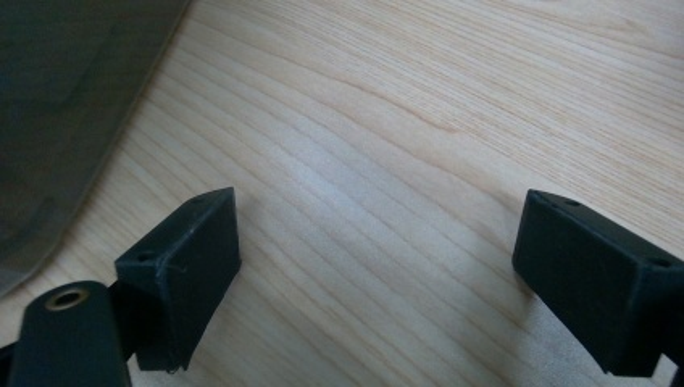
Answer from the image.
1. Say which is more distant from the camera: pixel column 562, row 241 or pixel column 239, row 315.
Pixel column 239, row 315.
2. Could you estimate how much farther pixel column 323, row 179 is from the camera than pixel column 415, row 357 in inches?
Around 1.0 inches.
3. Can you tell if pixel column 517, row 62 is more than 9.4 inches away from the camera?
No.
4. Kindly provide the distance between pixel column 397, row 174 and pixel column 517, row 62. Give it in inches.
Around 2.9 inches.
5. Guess how far pixel column 300, row 226 is from the lens. Give it in inches.
Around 4.2 inches.
